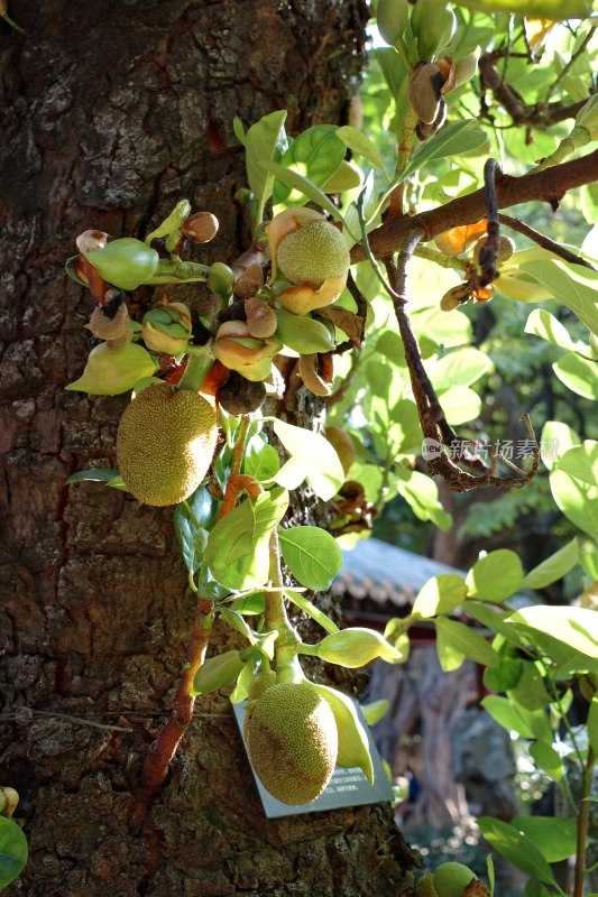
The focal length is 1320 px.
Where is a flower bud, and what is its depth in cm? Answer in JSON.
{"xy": [113, 370], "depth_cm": 116.7}
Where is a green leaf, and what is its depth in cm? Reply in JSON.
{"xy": [264, 153], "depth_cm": 128.7}
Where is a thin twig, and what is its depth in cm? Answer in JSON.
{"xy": [544, 241], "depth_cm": 115.0}
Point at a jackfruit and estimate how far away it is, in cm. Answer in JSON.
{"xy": [165, 444], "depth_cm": 109.3}
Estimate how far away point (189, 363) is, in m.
1.14
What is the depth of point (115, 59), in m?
1.59
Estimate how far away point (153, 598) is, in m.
1.41
